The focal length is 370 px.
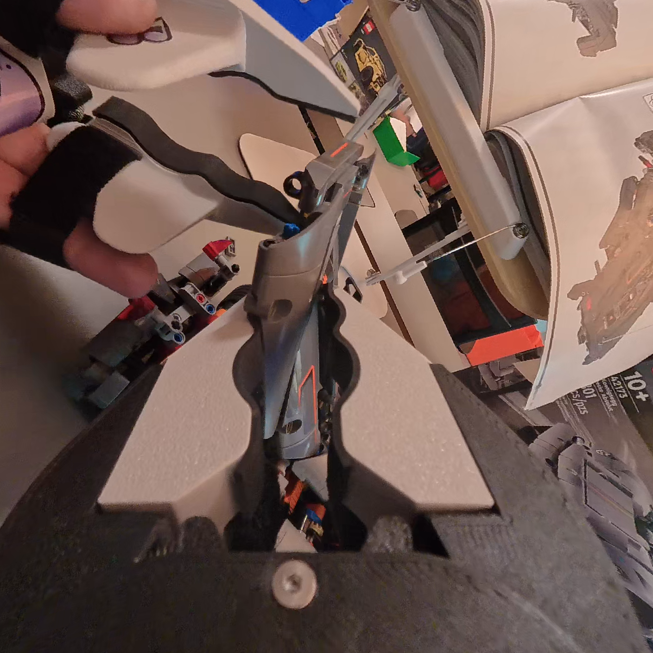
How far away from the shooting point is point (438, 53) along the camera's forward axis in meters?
0.286

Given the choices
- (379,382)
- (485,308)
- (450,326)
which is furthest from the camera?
(450,326)

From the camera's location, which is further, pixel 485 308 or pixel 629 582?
pixel 485 308

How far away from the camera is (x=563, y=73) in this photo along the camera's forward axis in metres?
0.289

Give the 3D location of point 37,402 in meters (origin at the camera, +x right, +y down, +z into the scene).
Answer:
(-0.132, 0.034, 0.160)

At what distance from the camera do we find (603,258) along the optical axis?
11.12 inches

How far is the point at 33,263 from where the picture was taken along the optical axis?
17.9cm

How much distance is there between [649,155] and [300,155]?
32.1 centimetres

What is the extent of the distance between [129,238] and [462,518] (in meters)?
0.128

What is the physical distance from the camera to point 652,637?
0.427 m

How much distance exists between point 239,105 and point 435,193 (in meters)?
2.352

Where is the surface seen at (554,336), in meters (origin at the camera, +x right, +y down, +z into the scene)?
(0.166, 0.007, 0.292)

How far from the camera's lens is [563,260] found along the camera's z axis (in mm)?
270

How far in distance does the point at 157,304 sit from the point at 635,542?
52.8 cm

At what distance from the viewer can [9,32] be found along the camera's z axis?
9.3 centimetres

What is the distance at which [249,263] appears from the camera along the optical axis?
0.310 meters

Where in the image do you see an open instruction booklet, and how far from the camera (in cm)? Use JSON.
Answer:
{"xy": [575, 26], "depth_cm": 28.3}

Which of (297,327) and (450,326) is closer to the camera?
(297,327)
